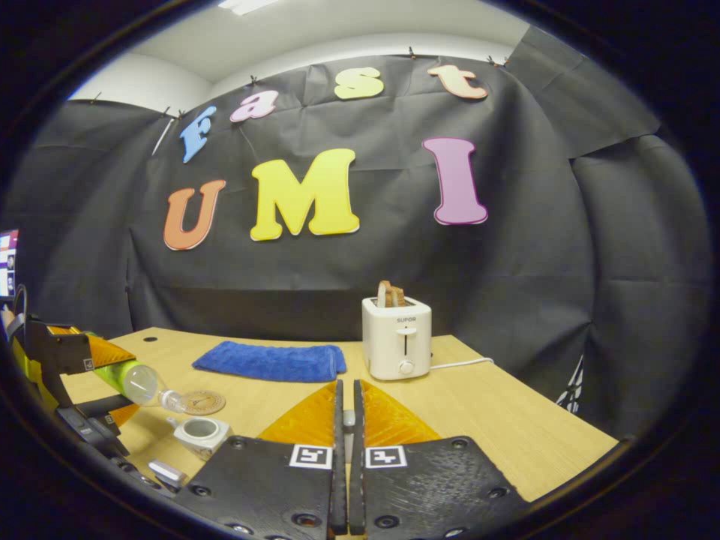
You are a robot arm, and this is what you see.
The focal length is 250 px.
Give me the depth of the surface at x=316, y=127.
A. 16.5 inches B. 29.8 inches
B
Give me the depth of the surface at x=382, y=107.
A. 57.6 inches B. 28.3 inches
B
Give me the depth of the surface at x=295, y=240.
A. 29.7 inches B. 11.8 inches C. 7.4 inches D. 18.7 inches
A
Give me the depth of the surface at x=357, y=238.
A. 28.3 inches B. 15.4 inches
A
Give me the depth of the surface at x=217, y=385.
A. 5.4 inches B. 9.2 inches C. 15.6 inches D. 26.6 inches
C
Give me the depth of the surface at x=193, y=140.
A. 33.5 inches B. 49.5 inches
A
